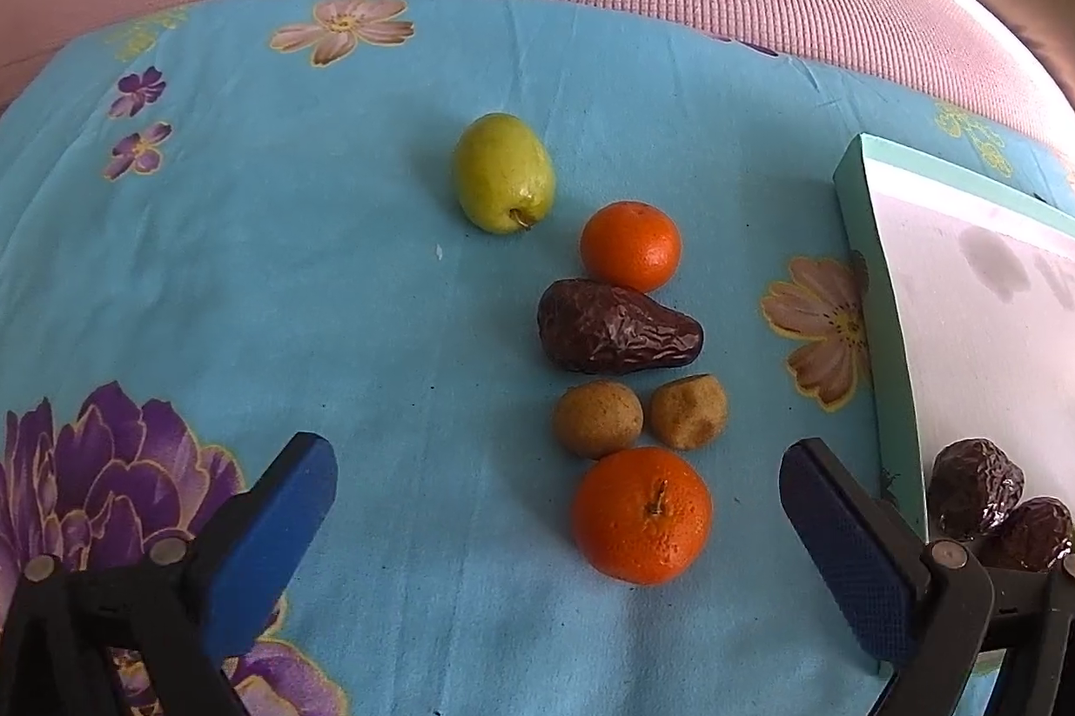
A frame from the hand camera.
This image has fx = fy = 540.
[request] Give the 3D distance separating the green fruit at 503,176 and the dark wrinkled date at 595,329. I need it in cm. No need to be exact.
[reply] The green fruit at 503,176 and the dark wrinkled date at 595,329 sit about 7 cm from each other.
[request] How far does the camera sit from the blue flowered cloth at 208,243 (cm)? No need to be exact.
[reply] Along the camera's viewing axis, the blue flowered cloth at 208,243 is 19 cm out.
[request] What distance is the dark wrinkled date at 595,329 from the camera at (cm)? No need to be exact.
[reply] Seen from the camera, the dark wrinkled date at 595,329 lies at a depth of 16 cm.
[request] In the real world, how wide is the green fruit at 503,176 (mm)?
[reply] The breadth of the green fruit at 503,176 is about 37 mm.
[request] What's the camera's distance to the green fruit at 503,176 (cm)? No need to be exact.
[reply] The distance between the lens and the green fruit at 503,176 is 19 cm.
